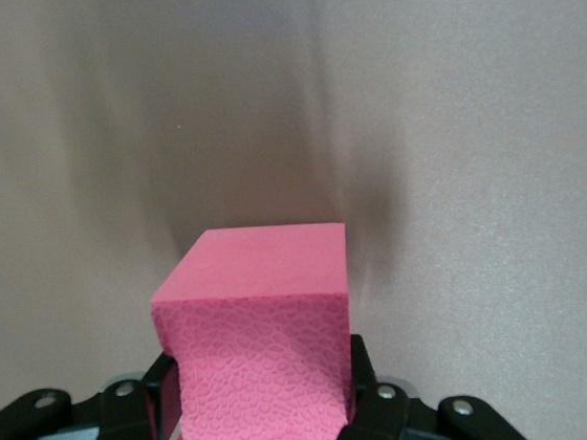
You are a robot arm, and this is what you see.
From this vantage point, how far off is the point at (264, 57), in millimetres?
Depth: 159 mm.
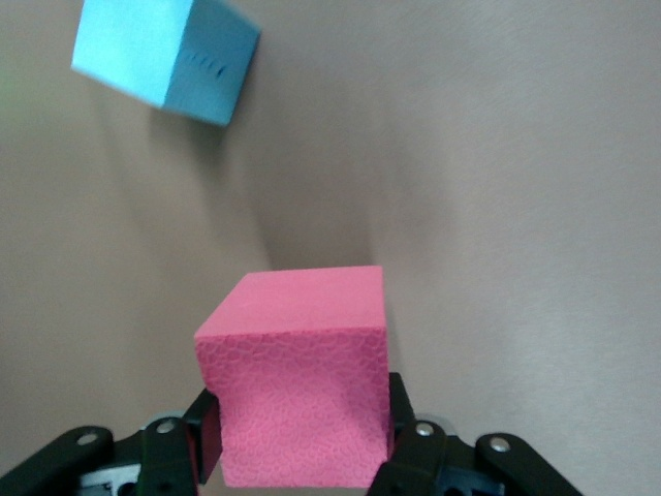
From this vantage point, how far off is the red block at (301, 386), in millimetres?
Depth: 125 mm.
